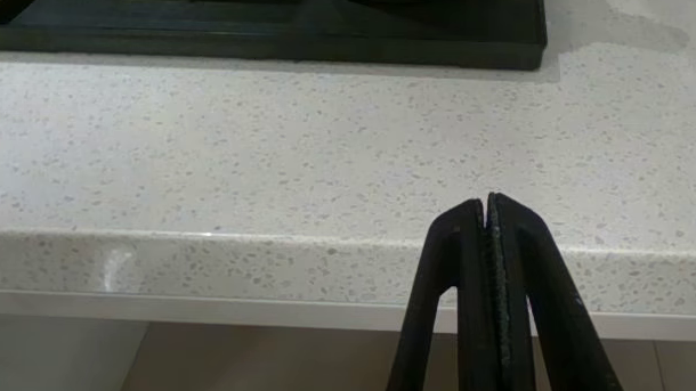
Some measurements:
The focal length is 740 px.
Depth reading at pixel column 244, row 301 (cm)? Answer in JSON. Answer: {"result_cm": 36.4}
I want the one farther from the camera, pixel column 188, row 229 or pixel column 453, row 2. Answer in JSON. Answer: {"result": "pixel column 453, row 2"}
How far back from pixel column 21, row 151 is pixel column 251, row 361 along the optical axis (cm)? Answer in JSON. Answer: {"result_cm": 35.2}
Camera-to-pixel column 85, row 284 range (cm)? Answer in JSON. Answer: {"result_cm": 37.2}
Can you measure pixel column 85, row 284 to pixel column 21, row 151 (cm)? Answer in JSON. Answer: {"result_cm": 8.6}
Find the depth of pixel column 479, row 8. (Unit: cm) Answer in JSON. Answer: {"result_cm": 48.4}
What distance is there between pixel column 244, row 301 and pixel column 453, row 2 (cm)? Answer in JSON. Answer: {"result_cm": 24.8}
